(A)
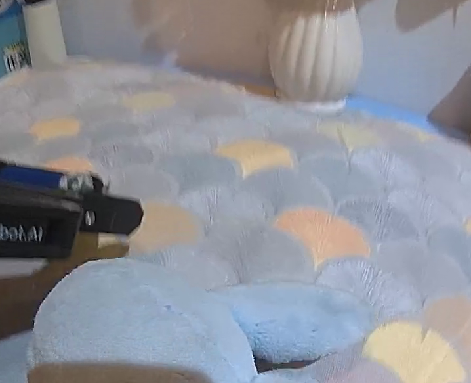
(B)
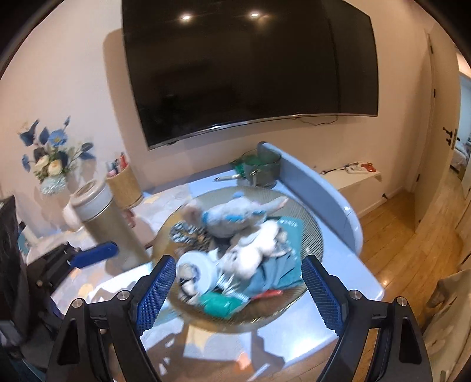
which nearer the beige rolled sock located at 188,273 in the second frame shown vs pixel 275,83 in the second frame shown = beige rolled sock located at 188,273 in the second frame shown
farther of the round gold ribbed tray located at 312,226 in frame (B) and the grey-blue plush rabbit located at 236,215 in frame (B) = round gold ribbed tray
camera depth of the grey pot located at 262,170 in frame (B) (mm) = 427
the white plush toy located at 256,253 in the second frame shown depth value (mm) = 213
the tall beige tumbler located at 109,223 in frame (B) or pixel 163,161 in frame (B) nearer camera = tall beige tumbler located at 109,223 in frame (B)
